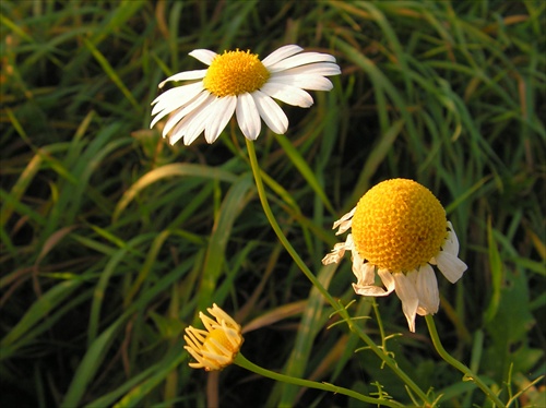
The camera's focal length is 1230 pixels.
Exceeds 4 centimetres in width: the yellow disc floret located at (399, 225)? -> No
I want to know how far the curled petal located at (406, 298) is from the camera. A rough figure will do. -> About 22 centimetres
